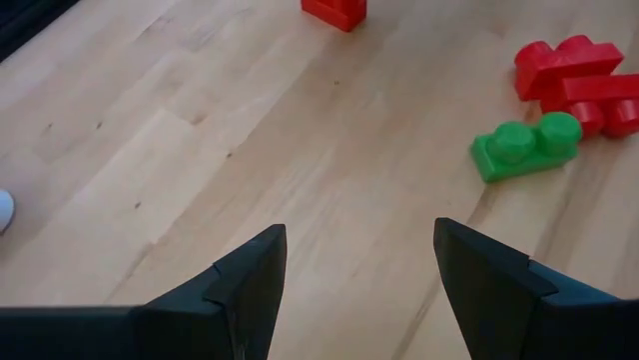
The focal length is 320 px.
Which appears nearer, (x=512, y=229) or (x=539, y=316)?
(x=539, y=316)

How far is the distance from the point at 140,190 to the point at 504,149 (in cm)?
28.2

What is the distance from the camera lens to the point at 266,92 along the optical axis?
0.978ft

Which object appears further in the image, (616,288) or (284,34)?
(284,34)

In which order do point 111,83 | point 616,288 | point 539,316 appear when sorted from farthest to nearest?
point 111,83 > point 616,288 > point 539,316

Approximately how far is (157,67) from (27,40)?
16.3 cm

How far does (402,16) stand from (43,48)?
0.380m

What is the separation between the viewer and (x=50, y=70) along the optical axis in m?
0.328

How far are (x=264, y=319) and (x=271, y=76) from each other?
0.264 meters

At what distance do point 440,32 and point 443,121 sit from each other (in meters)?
0.103

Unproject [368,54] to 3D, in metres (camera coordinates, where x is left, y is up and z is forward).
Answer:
(-0.045, 0.123, 0.308)

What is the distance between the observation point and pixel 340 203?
0.825ft

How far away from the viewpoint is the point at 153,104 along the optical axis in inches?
11.88

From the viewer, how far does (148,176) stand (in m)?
0.272

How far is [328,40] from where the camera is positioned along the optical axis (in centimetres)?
31.8

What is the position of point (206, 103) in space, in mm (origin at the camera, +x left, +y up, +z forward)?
(107, 74, 298)

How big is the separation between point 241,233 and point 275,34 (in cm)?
20.5

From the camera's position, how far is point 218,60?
1.043 ft

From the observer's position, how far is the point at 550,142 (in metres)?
0.221

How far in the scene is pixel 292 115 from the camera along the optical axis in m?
0.286

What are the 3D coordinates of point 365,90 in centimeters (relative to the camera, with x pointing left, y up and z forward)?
(-3.9, 8.4, 29.2)

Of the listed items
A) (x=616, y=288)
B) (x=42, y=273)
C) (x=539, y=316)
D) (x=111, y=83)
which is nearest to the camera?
(x=539, y=316)

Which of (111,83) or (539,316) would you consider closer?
(539,316)
